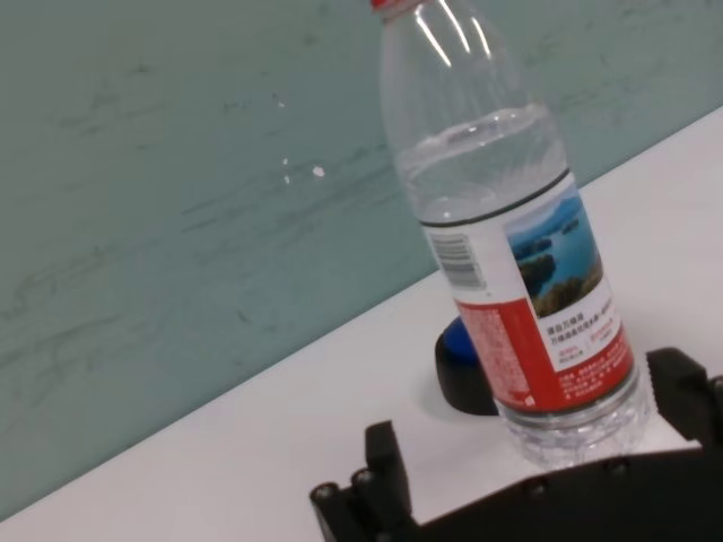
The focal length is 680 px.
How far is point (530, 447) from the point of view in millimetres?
300

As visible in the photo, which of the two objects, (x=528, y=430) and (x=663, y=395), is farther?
(x=528, y=430)

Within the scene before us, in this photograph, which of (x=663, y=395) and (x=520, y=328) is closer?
(x=663, y=395)

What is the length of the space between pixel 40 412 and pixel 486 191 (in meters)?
0.383

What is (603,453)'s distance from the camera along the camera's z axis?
0.284 metres

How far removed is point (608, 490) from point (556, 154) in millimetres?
152

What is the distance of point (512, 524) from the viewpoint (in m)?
0.134

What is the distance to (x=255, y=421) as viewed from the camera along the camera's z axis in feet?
1.539

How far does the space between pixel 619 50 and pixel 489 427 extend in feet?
1.458

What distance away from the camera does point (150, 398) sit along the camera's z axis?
51.5cm

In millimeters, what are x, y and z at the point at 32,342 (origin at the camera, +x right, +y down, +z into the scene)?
(-234, 41, 476)

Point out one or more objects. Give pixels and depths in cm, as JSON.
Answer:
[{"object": "bottle", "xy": [510, 237], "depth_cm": 25.3}]

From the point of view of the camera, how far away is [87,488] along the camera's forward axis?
1.571ft

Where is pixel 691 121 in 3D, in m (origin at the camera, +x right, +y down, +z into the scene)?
(0.325, -0.164, 0.692)

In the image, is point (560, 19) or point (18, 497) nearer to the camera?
point (18, 497)

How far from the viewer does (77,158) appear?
1.539 feet

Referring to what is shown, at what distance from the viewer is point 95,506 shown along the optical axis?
44.9 cm

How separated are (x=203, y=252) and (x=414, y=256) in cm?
18.0
